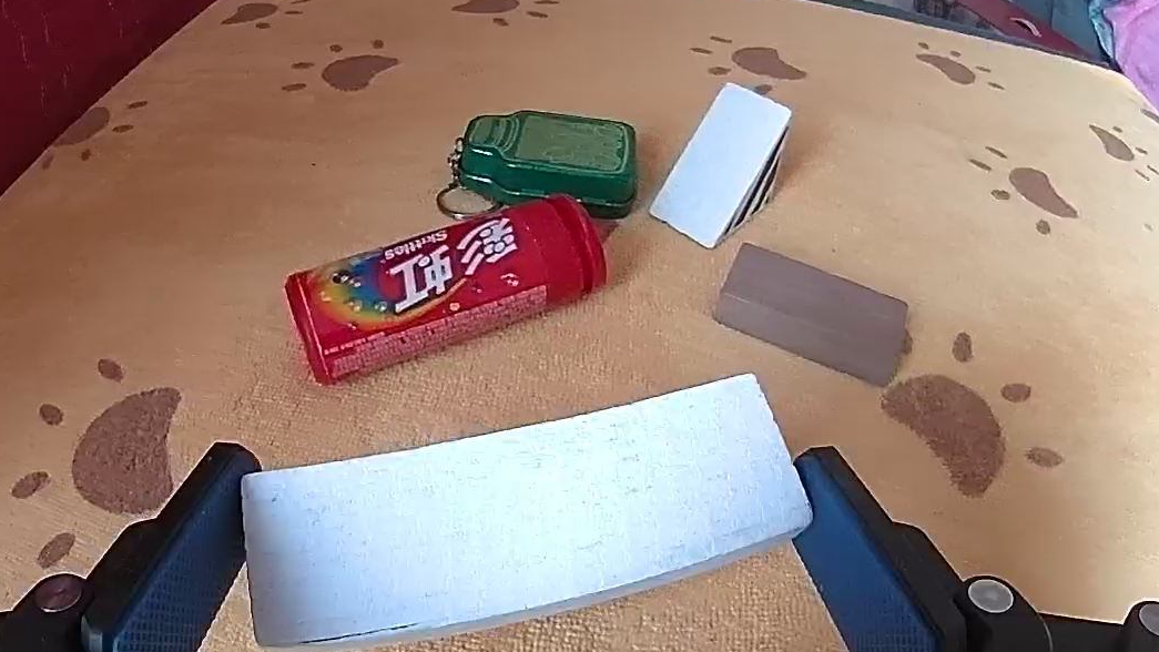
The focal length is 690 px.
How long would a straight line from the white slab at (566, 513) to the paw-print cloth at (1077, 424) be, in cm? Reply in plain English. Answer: About 19.1 centimetres.
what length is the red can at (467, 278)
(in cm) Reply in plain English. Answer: About 8.9 centimetres, I think.
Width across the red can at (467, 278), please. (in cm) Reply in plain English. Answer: Around 3.2 centimetres, I'd say.
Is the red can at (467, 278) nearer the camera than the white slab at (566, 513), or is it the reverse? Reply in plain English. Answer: The nearer one is the white slab.
